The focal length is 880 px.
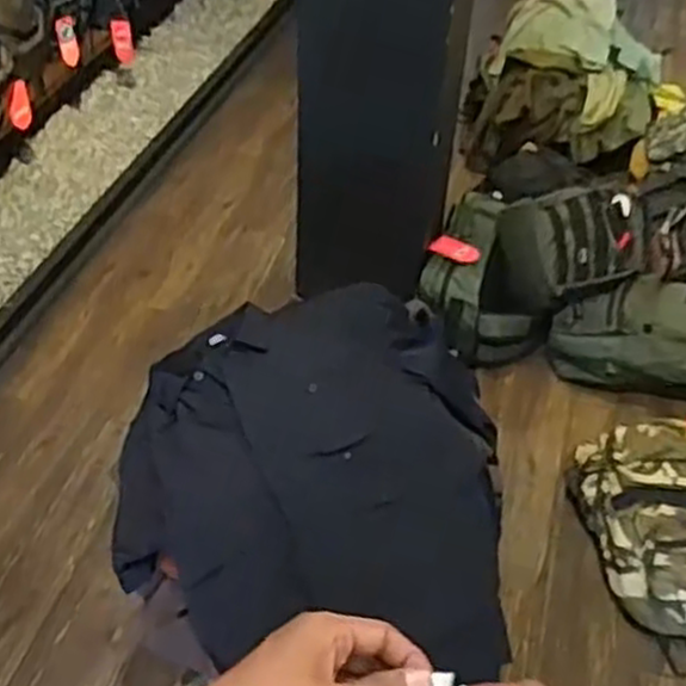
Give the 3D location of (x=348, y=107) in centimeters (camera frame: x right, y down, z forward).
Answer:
(1.0, -52.8, 206.6)

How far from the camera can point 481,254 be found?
7.328 feet

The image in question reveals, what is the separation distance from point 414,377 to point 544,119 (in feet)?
5.88

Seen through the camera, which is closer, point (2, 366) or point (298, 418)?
point (298, 418)

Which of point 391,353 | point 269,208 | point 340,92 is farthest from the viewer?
point 269,208

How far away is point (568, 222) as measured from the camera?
7.104ft

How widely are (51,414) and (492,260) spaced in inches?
45.50

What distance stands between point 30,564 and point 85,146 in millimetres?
1518

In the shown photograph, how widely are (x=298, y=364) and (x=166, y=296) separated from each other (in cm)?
119.5

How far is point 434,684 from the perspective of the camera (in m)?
0.46

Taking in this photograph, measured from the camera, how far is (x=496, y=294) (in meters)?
2.32

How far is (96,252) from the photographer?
246.0 centimetres

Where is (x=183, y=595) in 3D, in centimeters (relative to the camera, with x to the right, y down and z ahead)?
(-20.7, 32.8, 111.0)

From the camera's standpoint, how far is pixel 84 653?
1.65 metres

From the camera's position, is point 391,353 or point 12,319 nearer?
point 391,353

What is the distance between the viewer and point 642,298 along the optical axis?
2165 mm

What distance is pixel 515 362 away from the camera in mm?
2329

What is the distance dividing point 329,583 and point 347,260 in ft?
3.68

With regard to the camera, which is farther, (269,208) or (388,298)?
(269,208)

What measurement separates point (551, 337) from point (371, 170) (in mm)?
592

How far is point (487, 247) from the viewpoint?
2257 millimetres

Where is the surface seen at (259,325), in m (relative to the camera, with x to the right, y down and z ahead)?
(-0.130, -0.027, 1.370)

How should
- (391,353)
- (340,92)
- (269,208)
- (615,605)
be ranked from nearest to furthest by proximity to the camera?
(391,353) → (615,605) → (340,92) → (269,208)
